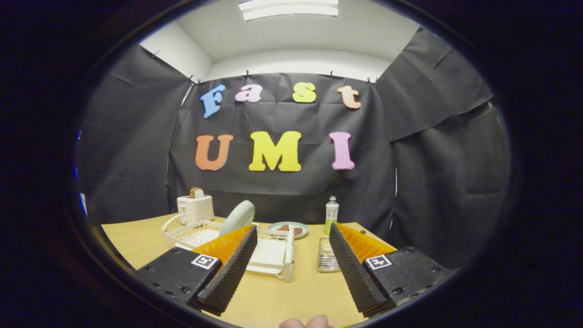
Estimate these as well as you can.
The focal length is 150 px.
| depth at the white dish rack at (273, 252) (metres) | 0.411 |
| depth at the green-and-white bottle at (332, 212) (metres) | 0.630 |
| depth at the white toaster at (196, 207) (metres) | 0.566 |
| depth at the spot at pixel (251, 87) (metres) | 1.042 |
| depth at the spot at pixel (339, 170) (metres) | 0.976 |
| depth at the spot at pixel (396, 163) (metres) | 0.921 |
